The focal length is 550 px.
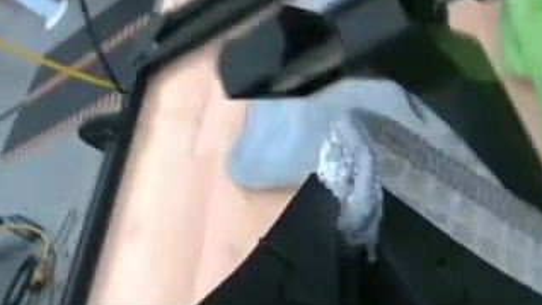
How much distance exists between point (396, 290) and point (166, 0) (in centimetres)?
75.3

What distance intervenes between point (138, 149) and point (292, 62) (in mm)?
472

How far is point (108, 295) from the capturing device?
0.53 meters

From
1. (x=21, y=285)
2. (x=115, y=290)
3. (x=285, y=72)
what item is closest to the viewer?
(x=285, y=72)

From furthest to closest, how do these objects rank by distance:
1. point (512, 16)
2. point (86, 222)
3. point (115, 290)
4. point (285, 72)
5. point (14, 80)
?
point (14, 80) > point (86, 222) > point (115, 290) > point (512, 16) > point (285, 72)

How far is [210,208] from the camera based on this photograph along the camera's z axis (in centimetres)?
47.9

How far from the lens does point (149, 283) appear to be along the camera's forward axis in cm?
49.2

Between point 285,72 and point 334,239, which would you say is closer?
point 334,239

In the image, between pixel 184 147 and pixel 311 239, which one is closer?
pixel 311 239

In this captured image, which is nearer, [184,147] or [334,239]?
[334,239]

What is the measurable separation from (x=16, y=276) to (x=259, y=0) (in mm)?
2612

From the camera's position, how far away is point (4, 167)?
3.63 m

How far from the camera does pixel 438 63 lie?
0.511 ft

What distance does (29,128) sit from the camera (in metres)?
3.65

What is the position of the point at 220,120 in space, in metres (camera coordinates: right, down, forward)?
(-0.048, -0.032, 0.531)

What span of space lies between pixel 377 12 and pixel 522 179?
6.3 cm

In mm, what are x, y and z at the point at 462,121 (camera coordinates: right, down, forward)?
(56, -9, 158)

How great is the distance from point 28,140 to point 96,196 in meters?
3.27

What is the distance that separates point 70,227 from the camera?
2.62m

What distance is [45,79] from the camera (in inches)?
153.54

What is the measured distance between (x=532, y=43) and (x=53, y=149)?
321.1 centimetres

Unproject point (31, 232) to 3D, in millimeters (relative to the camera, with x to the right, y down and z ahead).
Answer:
(-1209, 399, 2868)

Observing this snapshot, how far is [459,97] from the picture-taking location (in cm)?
15.7
